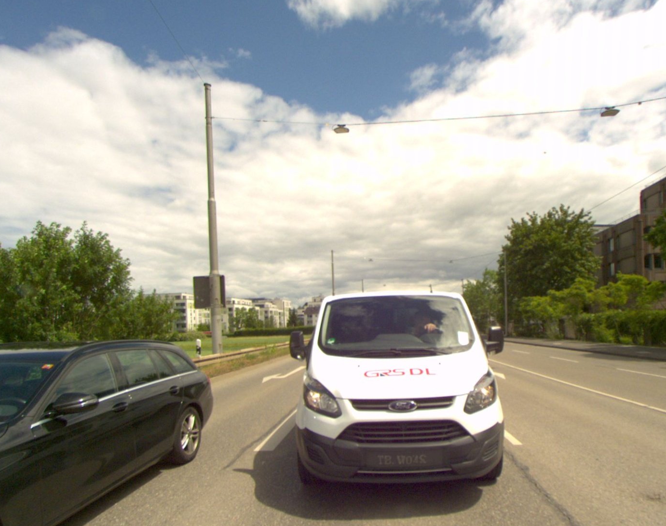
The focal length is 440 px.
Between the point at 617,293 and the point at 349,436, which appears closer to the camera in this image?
the point at 349,436

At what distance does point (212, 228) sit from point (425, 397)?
14.9 m

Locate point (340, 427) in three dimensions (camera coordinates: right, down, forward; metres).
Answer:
(0.07, 1.30, 3.33)

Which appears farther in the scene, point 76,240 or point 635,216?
point 635,216

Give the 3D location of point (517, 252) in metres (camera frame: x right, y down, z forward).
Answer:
(22.25, -1.21, 51.10)

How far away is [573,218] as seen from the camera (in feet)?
152

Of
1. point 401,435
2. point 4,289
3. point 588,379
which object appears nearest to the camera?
point 401,435

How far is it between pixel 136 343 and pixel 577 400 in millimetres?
10676

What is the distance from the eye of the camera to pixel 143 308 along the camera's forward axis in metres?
11.8

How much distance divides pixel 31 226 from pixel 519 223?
4711 cm

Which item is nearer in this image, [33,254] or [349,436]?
[349,436]

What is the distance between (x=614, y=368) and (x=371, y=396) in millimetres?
15092

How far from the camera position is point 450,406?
3333 mm

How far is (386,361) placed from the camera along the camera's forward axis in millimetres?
4008

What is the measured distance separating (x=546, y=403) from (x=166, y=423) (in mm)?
7325

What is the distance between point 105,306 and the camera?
31.9 feet

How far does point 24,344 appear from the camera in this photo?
8.12 meters

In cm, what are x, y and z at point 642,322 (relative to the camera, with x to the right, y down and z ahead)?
(2032, 379, 2641)

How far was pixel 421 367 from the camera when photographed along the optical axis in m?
3.97

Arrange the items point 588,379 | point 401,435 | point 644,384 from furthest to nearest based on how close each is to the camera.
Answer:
point 588,379, point 644,384, point 401,435

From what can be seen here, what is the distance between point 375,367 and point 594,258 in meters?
50.9

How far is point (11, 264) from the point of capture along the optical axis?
8117 millimetres

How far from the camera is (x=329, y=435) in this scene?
3.48m
